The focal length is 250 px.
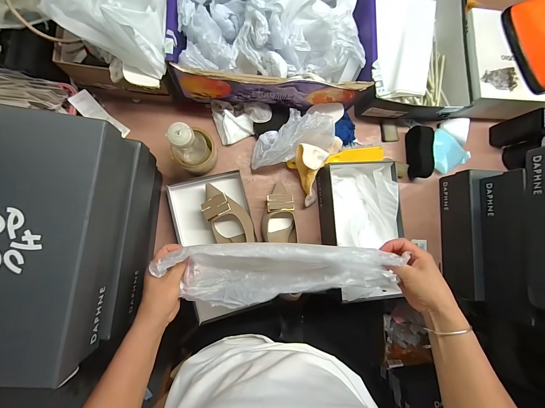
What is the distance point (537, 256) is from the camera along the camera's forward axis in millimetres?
452

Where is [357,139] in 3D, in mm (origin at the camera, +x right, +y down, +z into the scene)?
(214, -163, 640)

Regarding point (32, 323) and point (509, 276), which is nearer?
point (32, 323)

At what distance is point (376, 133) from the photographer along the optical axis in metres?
0.661

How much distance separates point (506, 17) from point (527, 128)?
0.869 feet

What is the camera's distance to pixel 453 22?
2.069 feet

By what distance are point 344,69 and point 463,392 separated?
22.72 inches

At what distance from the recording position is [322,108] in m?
0.592

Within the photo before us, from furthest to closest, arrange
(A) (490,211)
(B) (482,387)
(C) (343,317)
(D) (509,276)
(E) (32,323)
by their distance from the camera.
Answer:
(C) (343,317) → (A) (490,211) → (D) (509,276) → (B) (482,387) → (E) (32,323)

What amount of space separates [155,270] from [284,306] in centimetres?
24.4

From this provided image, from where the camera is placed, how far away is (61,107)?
0.529 meters

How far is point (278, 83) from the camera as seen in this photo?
0.488 meters

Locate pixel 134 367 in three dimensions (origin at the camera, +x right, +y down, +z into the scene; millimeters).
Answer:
(-181, 216, 334)

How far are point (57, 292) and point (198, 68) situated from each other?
1.327ft

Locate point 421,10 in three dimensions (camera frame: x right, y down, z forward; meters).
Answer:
(0.360, -0.468, 0.615)

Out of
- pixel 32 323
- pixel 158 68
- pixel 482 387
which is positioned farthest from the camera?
pixel 158 68

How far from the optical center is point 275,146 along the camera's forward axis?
1.745ft

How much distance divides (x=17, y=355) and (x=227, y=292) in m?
0.229

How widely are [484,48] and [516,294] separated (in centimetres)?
54.6

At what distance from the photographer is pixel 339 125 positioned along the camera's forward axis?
1.951 ft

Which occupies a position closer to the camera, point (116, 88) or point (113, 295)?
point (113, 295)

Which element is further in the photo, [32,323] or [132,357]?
[132,357]

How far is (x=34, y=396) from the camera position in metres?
1.078
